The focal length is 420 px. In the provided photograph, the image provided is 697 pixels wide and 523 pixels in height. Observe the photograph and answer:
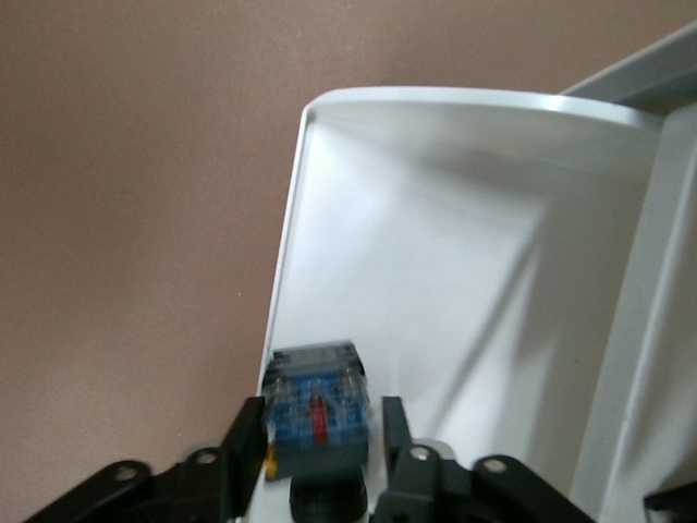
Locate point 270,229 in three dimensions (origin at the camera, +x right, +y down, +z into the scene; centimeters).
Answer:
(-4.7, -2.0, 24.5)

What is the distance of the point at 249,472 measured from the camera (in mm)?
131

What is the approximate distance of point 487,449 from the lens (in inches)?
7.95

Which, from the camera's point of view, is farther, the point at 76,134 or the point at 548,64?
the point at 548,64

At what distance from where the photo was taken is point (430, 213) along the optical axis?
18.2 cm

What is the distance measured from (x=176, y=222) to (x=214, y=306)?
0.171 ft

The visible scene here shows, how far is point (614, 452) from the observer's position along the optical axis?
113 millimetres

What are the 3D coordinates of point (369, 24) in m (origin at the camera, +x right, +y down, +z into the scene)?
(0.010, -0.135, 0.236)

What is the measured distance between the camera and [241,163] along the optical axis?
239 mm

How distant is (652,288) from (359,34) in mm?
201

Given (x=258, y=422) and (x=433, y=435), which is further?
(x=433, y=435)

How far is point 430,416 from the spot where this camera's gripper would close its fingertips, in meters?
0.062

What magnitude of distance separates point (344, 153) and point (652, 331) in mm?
114

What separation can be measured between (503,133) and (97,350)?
0.790 feet

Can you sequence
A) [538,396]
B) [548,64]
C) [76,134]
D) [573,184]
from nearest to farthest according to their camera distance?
[573,184], [538,396], [76,134], [548,64]

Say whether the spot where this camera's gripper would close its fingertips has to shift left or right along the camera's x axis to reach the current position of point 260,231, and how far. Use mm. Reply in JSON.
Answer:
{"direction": "left", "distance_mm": 41}

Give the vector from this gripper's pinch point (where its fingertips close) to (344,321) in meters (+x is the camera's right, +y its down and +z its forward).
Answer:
(0.008, -0.035, 0.017)

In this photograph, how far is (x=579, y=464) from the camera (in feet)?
0.406

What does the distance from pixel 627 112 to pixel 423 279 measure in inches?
3.88

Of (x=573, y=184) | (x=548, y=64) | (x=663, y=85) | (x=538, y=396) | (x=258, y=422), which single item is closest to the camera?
(x=663, y=85)

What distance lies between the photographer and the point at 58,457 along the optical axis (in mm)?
246

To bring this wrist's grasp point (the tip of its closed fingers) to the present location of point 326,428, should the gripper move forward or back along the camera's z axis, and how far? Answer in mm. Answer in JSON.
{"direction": "back", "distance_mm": 29}

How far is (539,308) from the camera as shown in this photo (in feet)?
0.607

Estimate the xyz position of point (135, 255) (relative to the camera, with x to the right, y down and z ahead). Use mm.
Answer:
(-122, -4, 237)

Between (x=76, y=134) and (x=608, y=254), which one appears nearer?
(x=608, y=254)

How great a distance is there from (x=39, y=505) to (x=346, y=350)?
0.228 metres

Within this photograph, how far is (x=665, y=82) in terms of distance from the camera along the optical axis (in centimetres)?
10.6
